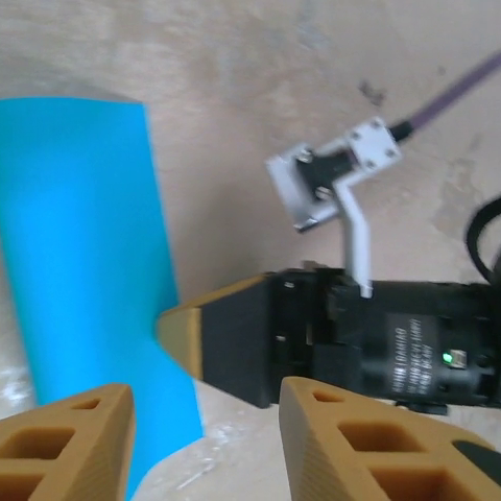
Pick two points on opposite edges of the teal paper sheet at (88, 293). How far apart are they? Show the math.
Real size ≈ 8.2 cm
Edges: (15, 306), (173, 278)
Size in pixels = √((173 − 15)² + (306 − 278)²) = 160 px
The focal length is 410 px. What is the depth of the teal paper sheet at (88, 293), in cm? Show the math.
Distance from the camera = focal length × real size / size in pixels = 410 × 8.2 / 160 = 21.0 cm
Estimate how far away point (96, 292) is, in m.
0.204
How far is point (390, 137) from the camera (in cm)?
17.0
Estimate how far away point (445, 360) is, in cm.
16.9
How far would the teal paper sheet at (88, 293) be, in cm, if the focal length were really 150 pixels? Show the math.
Distance from the camera = focal length × real size / size in pixels = 150 × 8.2 / 160 = 7.7 cm
